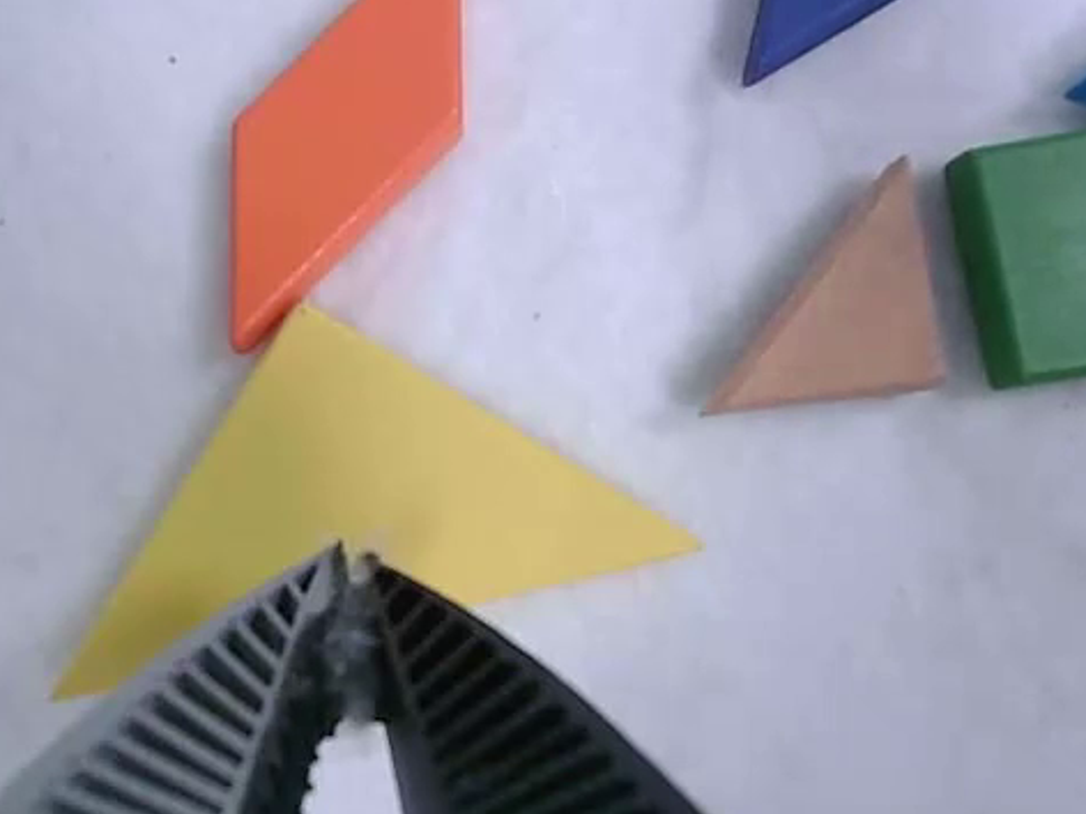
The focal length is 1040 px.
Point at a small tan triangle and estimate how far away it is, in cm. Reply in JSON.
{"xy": [850, 309], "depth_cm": 14.6}
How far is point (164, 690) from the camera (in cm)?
9.7
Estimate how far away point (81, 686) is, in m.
0.147
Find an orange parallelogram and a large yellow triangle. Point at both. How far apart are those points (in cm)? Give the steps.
Orange parallelogram: at (346, 132), depth ≈ 15.1 cm
Large yellow triangle: at (378, 481), depth ≈ 14.5 cm
Difference across the image ≈ 5.1 cm
Depth difference = 15.1 - 14.5 = 0.6 cm
Total distance = sqrt(difference across the image^2 + depth difference^2) = sqrt(5.1^2 + 0.6^2) = 5.1 cm
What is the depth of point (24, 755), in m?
0.156
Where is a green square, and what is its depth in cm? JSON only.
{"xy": [1057, 251], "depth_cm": 14.2}
